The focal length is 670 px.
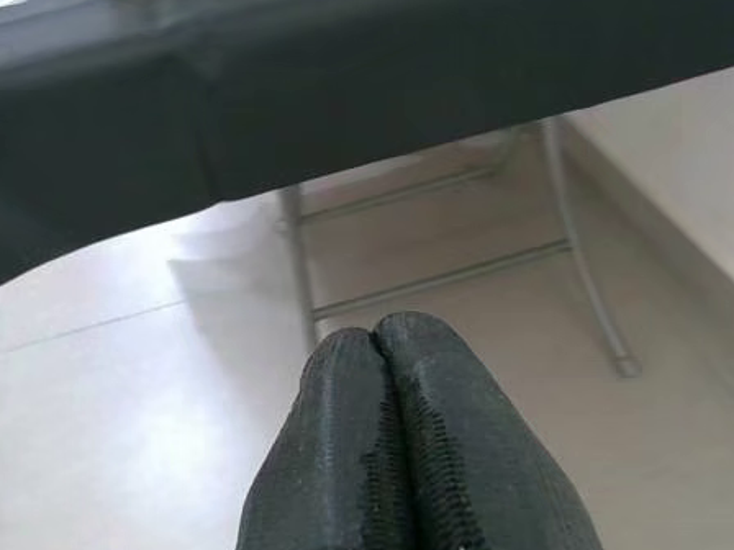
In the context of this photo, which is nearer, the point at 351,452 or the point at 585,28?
the point at 351,452

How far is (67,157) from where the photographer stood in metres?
0.398

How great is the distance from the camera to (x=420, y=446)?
2.78 inches

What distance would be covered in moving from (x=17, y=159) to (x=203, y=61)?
12.7 cm

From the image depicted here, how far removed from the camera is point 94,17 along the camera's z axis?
0.401 m

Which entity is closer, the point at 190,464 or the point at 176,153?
the point at 176,153

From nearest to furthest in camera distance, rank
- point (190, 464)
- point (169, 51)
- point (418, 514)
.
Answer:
1. point (418, 514)
2. point (169, 51)
3. point (190, 464)

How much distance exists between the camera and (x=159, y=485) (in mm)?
969

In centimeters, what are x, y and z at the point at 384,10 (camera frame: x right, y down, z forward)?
(1.0, -15.2, 38.5)

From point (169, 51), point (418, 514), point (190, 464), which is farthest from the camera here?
point (190, 464)

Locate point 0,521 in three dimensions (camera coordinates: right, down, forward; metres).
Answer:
(-0.534, 0.360, 0.952)

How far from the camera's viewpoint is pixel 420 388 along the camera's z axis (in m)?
0.076

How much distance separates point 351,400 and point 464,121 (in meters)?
0.378

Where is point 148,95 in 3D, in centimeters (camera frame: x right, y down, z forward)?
(-12.8, -10.5, 38.7)

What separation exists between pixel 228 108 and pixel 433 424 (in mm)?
360

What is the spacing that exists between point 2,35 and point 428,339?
1.371 ft

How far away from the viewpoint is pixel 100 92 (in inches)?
15.08

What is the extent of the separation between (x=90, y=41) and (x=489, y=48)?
0.234m

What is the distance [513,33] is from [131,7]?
0.761ft

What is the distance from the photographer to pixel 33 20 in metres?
0.409

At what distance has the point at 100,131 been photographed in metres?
0.394

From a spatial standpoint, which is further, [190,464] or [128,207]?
[190,464]

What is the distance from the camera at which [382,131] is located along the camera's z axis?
0.425 m
